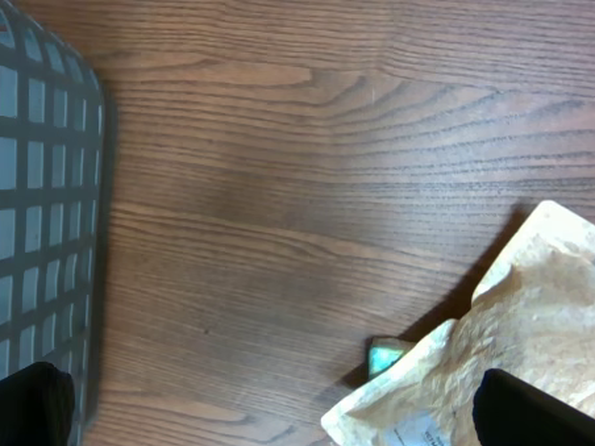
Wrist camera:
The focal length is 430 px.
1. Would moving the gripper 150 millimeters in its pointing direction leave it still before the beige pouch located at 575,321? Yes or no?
No.
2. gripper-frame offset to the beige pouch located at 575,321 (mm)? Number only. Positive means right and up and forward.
171, -73, 121
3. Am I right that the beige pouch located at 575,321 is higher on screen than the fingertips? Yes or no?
Yes.
